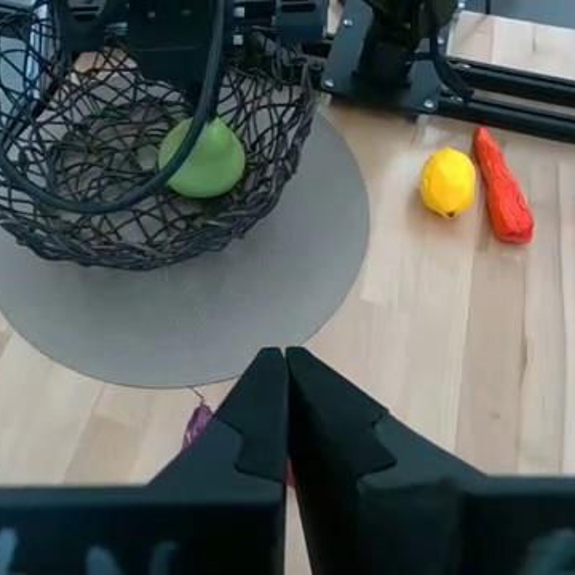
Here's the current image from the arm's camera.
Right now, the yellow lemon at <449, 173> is 16.8 inches from the gripper tips.
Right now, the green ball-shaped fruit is 13.9 inches from the gripper tips.
